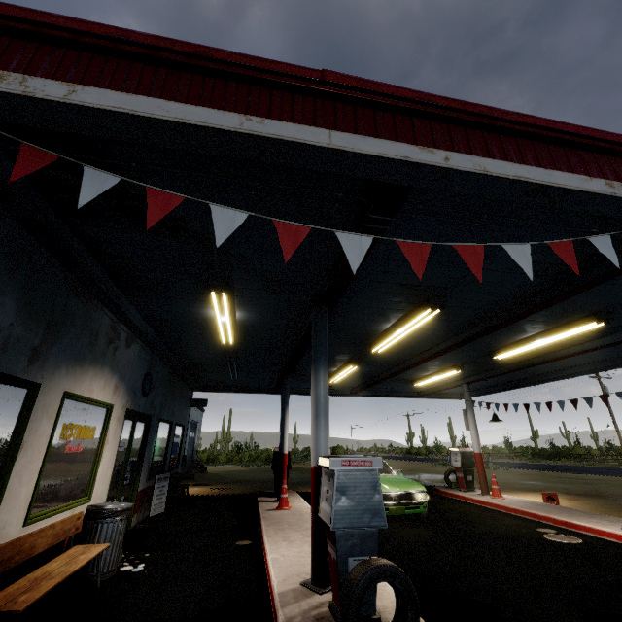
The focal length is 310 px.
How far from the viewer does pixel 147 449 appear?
8125 mm

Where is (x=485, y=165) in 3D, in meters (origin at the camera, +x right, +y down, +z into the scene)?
(1.51, -1.26, 2.70)

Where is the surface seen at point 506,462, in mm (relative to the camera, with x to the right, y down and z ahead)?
(21095, 16279, 33500)

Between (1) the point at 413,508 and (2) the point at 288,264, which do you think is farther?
(1) the point at 413,508

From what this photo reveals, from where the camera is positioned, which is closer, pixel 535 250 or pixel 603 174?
pixel 603 174

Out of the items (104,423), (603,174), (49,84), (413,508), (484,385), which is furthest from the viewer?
(484,385)

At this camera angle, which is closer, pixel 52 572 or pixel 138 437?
pixel 52 572

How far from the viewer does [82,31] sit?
2.28 metres

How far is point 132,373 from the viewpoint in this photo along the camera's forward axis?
673 cm

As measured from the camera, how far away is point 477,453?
11.5 m

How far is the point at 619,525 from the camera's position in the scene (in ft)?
23.1

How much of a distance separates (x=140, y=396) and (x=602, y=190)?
8.62 m

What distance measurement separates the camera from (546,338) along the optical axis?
723cm

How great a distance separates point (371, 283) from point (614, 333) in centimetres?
668

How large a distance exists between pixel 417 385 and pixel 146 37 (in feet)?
43.1

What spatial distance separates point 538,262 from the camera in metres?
4.51

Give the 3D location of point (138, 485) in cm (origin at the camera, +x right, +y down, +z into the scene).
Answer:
(-424, 429, 764)

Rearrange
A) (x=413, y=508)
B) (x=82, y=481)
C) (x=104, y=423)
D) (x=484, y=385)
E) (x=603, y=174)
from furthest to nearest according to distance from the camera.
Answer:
(x=484, y=385) → (x=413, y=508) → (x=104, y=423) → (x=82, y=481) → (x=603, y=174)

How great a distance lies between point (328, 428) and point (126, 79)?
4503mm

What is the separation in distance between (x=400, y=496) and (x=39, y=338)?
25.8 feet

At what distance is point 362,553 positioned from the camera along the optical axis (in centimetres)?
336

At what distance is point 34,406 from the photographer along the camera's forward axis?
12.3 ft

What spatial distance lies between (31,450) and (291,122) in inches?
185
